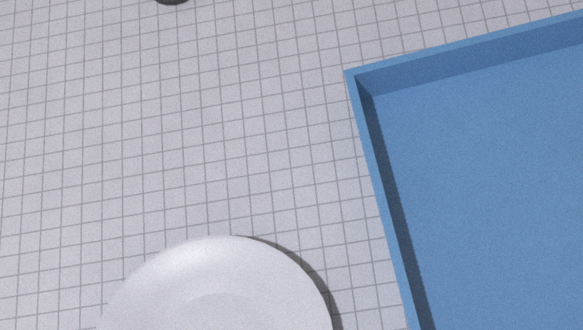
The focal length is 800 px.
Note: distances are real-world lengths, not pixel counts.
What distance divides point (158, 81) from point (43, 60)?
11.5cm

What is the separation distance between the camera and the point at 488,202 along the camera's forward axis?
0.578m

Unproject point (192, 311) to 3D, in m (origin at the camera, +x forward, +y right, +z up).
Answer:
(0.582, -0.072, -0.107)

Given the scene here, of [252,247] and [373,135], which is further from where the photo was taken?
[373,135]

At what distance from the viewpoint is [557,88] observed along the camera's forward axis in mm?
607

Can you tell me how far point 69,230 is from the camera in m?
0.633

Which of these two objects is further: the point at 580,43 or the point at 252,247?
the point at 580,43

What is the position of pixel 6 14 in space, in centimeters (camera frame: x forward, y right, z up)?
(74.2, -26.5, 14.0)

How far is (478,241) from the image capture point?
567 millimetres

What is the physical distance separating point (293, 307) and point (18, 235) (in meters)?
0.238

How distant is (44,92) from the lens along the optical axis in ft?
2.282

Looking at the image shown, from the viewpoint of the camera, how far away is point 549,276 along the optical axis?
1.798 ft

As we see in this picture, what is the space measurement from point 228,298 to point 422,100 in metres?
0.214

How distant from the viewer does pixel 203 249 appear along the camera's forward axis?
0.584 metres

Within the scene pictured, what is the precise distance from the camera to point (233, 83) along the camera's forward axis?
665 mm

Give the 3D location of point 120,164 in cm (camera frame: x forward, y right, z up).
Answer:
(65.1, -14.0, 0.1)

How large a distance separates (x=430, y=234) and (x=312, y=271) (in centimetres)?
9.0

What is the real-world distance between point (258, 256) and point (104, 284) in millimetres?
126

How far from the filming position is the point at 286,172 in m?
0.621

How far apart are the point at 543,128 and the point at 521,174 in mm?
41
